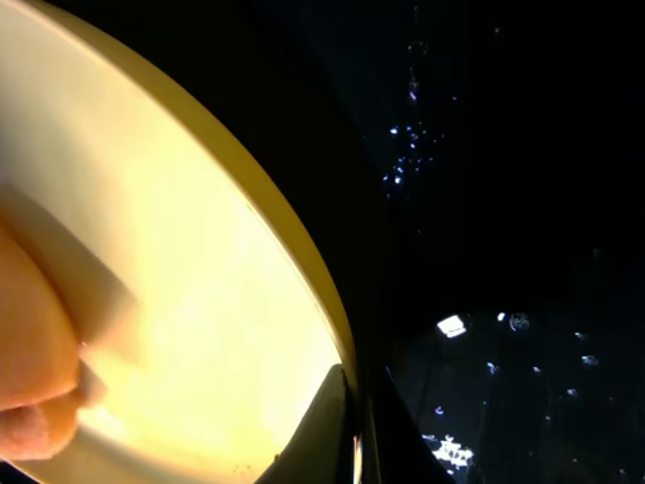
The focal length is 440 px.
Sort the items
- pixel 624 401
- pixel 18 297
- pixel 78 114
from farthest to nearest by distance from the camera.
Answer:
pixel 18 297 → pixel 78 114 → pixel 624 401

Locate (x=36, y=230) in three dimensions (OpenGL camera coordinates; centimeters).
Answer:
(-8.7, 0.4, -14.0)

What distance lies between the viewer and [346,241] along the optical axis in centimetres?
10.4

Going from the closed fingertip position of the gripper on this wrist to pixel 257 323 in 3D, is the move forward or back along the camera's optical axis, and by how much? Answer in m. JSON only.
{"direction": "forward", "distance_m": 0.024}

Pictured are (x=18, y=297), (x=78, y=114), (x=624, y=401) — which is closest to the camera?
(x=624, y=401)

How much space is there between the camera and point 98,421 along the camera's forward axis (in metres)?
0.17

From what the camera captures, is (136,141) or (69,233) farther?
(69,233)

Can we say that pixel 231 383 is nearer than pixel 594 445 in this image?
No

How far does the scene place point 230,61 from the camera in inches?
3.88

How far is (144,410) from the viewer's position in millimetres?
159

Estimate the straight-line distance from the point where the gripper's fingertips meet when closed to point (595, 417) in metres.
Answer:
0.06

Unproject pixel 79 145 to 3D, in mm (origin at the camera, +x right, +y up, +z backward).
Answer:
(-63, 25, -118)

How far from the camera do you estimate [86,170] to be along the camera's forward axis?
0.12 meters

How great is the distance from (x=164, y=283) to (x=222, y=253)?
0.082 ft

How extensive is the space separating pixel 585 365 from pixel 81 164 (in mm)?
134

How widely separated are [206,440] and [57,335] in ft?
0.20

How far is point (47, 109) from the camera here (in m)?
0.12

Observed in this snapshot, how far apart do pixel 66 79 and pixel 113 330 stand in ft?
0.25

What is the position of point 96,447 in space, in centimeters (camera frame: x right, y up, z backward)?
(-8.7, -7.9, -17.4)

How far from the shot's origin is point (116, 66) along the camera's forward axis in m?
0.10

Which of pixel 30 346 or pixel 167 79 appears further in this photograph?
pixel 30 346

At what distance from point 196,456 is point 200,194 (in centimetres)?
10.2

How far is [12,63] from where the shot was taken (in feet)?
0.36

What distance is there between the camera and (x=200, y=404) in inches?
5.71

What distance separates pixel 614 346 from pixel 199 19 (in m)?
0.11

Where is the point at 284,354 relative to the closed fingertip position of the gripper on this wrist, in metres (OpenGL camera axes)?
(-0.017, 0.004, -0.024)

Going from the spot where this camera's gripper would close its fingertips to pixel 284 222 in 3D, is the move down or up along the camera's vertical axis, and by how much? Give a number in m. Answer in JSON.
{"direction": "up", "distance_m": 0.039}
